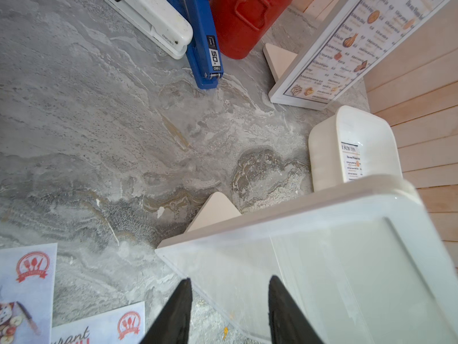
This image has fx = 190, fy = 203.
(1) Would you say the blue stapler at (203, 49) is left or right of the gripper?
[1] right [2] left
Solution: 2
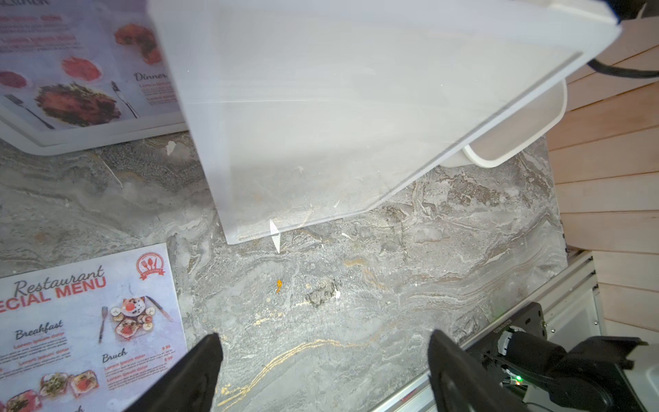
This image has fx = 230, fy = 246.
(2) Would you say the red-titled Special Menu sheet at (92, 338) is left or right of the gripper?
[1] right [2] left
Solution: 2
